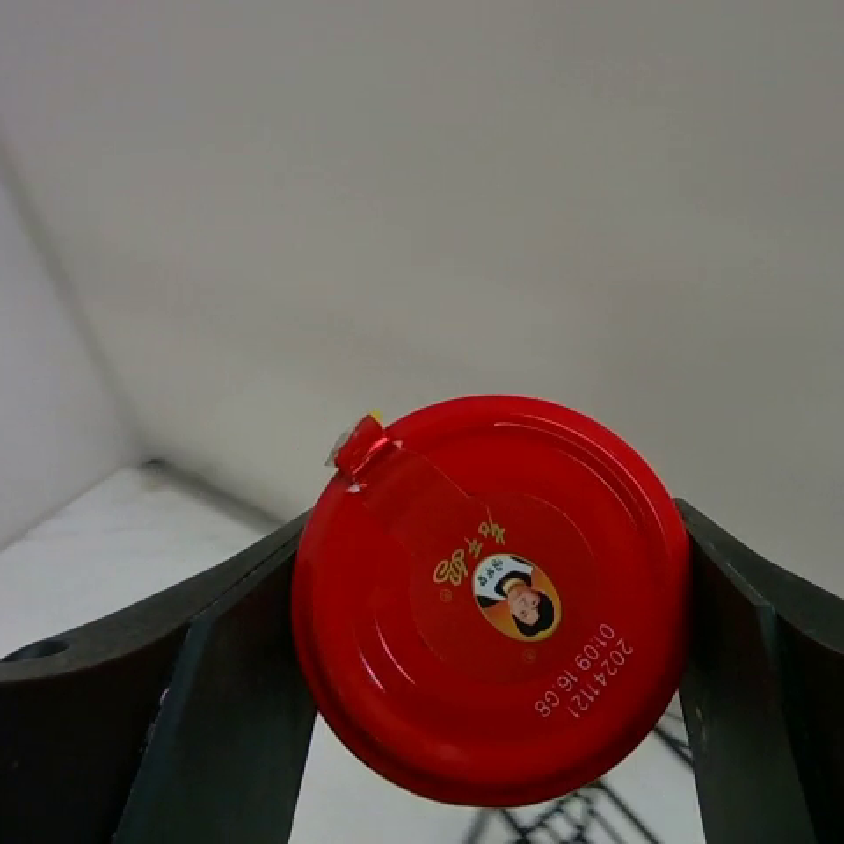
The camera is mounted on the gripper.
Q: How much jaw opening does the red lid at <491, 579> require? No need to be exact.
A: 0.06 m
